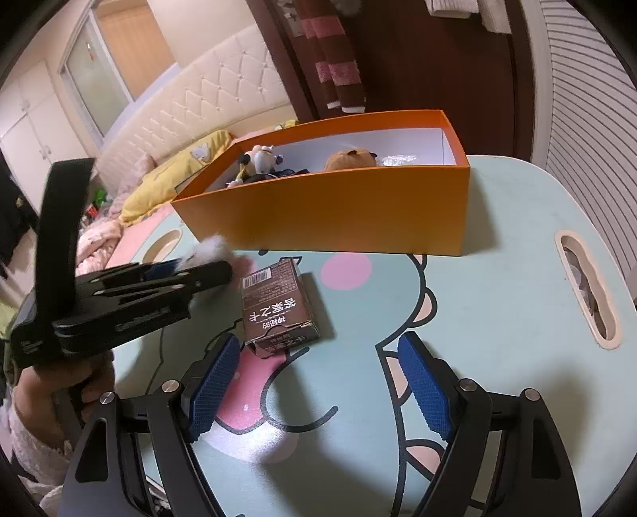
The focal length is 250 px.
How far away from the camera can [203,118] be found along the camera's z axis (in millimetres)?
811

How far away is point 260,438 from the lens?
108 millimetres

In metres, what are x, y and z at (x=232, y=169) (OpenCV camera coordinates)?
(-0.103, -0.123, 0.267)

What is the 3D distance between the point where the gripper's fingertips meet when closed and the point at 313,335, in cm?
0.7

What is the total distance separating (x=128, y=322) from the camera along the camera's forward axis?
3.70 inches

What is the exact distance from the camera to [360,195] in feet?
0.45

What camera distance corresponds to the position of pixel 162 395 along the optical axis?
0.06m

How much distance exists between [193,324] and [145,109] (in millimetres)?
1299

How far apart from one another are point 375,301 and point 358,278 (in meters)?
0.02

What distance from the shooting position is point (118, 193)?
1271mm

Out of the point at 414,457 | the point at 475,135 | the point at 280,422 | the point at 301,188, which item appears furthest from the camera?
the point at 475,135

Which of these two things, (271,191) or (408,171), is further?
(271,191)

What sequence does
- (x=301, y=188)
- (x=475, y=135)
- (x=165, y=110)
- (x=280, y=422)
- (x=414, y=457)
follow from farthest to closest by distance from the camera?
(x=165, y=110) > (x=475, y=135) > (x=301, y=188) > (x=280, y=422) > (x=414, y=457)

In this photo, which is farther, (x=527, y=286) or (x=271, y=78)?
(x=271, y=78)

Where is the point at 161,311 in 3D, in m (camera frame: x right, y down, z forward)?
(-0.083, 0.022, 0.110)

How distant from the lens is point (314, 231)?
0.17 m

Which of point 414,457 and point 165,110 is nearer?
point 414,457

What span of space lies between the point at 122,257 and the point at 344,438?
2.957 feet

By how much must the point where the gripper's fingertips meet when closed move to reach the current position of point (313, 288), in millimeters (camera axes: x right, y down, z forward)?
(-4, -24, 39)

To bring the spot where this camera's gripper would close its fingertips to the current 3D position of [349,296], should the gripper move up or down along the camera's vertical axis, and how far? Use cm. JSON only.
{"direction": "up", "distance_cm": 2.0}

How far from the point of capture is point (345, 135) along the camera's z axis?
0.23 meters

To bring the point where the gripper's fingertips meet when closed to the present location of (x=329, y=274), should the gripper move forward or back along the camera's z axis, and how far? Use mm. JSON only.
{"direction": "forward", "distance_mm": 43}

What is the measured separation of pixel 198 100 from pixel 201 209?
0.94 metres

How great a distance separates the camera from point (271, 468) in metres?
0.10

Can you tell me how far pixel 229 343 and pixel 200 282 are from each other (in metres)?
0.07

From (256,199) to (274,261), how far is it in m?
0.06

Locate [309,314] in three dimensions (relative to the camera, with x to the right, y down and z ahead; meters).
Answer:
(-0.004, 0.024, 0.130)
